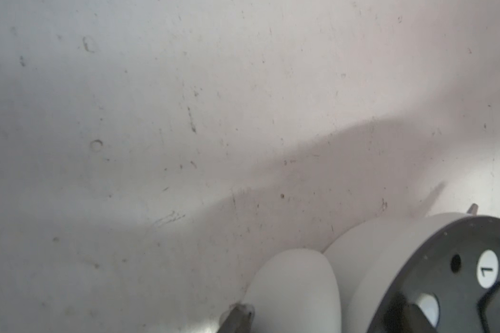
**Question:** Could you work out how far sideways the hand needs to shift to line up with the white bell @ (289, 331)? Answer in millimetres.
**Answer:** left by 2 millimeters

**Question:** If I'm looking through this camera, how far away is the white bell @ (289, 331)?
(A) 86 millimeters
(B) 52 millimeters
**Answer:** A

